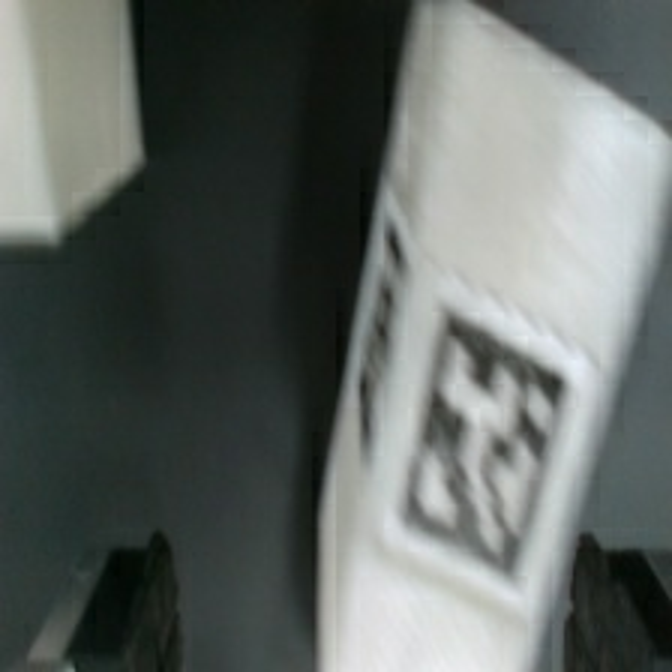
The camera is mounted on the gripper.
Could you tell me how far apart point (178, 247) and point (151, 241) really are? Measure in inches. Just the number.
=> 0.2
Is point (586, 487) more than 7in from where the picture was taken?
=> Nope
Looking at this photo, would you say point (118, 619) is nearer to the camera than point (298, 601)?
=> Yep
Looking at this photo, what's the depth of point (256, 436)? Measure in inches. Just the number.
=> 4.5
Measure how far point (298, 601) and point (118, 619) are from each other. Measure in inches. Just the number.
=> 2.3
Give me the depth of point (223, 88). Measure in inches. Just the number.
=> 3.9
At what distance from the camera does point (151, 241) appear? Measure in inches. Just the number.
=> 4.1
